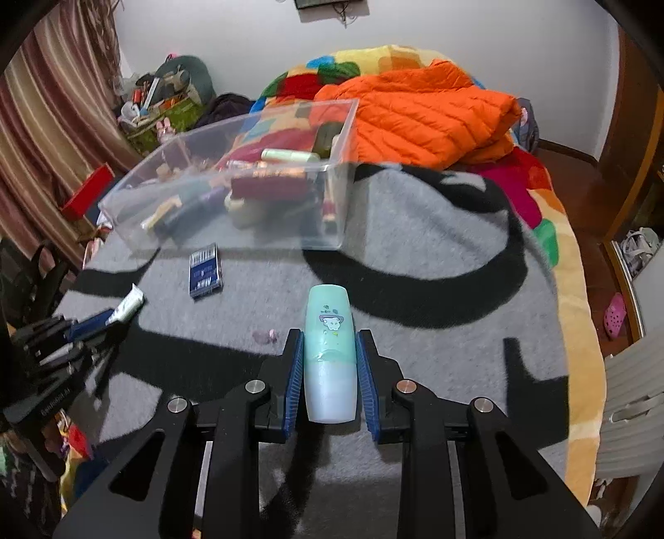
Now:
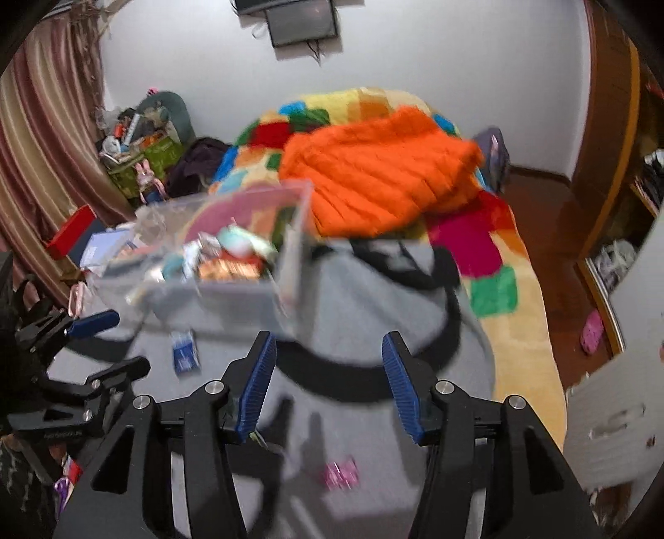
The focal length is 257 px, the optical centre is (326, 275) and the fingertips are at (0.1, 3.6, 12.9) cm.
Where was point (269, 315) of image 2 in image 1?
[310, 228]
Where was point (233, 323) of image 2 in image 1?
[266, 240]
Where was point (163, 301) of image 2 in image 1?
[185, 223]
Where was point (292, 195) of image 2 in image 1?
[339, 109]
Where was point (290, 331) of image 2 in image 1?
[335, 238]
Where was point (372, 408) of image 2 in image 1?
[435, 328]
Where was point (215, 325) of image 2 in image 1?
[245, 243]
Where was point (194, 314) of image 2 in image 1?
[220, 233]
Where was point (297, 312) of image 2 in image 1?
[343, 222]
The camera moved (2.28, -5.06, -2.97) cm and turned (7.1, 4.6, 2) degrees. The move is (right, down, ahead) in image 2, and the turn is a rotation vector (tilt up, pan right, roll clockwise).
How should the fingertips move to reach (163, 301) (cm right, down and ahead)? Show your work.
Same point in image 1: (185, 223)
Lens distortion: too large to triangulate
Estimated depth ~ 20.5 cm
Right of the camera ~ -15.2 cm
Down from the camera ~ 2.5 cm
Offset = (right, down, depth) - fingertips = (-15.2, 2.5, 20.5) - (0.1, 3.6, 12.9) = (-15.3, -1.1, 7.6) cm
Would closing now pinch that exact spot? no
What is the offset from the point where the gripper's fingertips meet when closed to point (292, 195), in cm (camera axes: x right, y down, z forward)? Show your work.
Same point in image 1: (339, 109)
Lens distortion: too large to triangulate
Estimated depth ~ 28.3 cm
Right of the camera ~ -3.8 cm
Down from the camera ~ -9.2 cm
Offset = (right, down, depth) - fingertips = (-3.8, -9.2, 28.3) - (0.1, 3.6, 12.9) = (-3.9, -12.8, 15.4) cm
Would closing now pinch that exact spot? no
